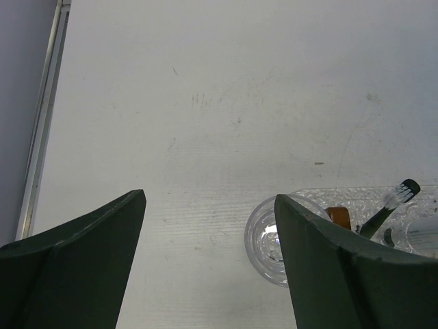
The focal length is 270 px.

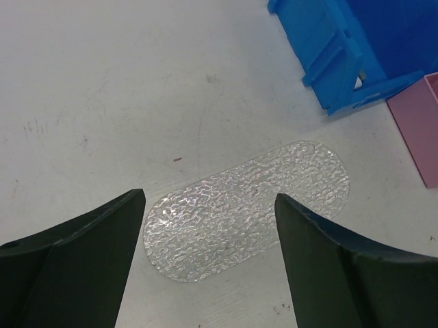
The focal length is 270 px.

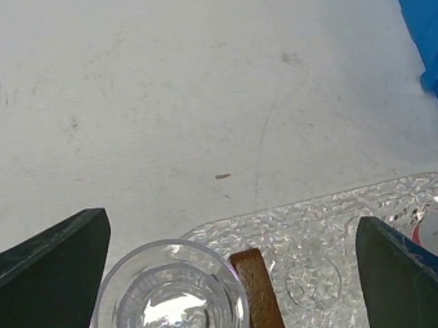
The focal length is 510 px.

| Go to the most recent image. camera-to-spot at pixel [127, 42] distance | 44 cm. |
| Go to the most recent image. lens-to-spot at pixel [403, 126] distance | 44 cm. |
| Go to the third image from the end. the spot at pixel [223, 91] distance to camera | 40 cm. |
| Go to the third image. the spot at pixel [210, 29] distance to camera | 45 cm. |
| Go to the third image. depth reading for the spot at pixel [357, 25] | 47 cm. |
